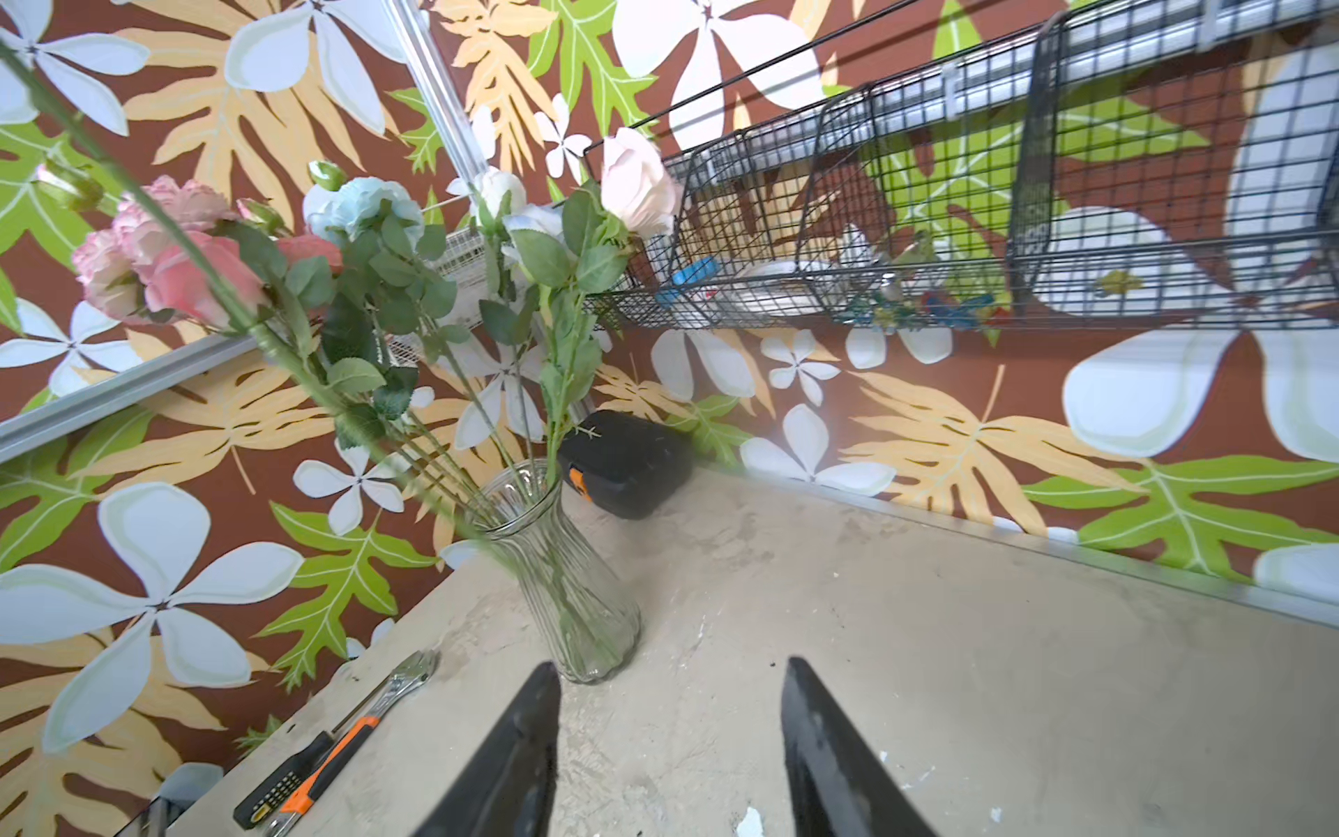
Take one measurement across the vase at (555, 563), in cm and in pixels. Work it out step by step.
Physical size ≈ 22.2 cm
Edges: (502, 472), (617, 670)
Size in pixels = √((617 − 502)² + (670 − 472)²) = 229 px
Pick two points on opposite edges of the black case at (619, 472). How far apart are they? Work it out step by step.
Physical size ≈ 15.1 cm
Edges: (603, 509), (643, 419)
Size in pixels = √((643 − 603)² + (509 − 419)²) = 98 px
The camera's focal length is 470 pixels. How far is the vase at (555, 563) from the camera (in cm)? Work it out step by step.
Distance from the camera = focal length × physical size / size in pixels = 470 × 22.2 / 229 = 45.6 cm
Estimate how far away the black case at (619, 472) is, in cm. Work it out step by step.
Distance from the camera = focal length × physical size / size in pixels = 470 × 15.1 / 98 = 72.4 cm
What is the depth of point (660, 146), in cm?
51.4
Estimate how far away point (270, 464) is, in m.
0.607
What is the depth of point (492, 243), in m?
0.451
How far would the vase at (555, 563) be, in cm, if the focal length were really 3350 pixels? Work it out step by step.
Distance from the camera = focal length × physical size / size in pixels = 3350 × 22.2 / 229 = 324.8 cm
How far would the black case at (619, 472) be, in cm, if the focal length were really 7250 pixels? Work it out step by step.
Distance from the camera = focal length × physical size / size in pixels = 7250 × 15.1 / 98 = 1117.1 cm
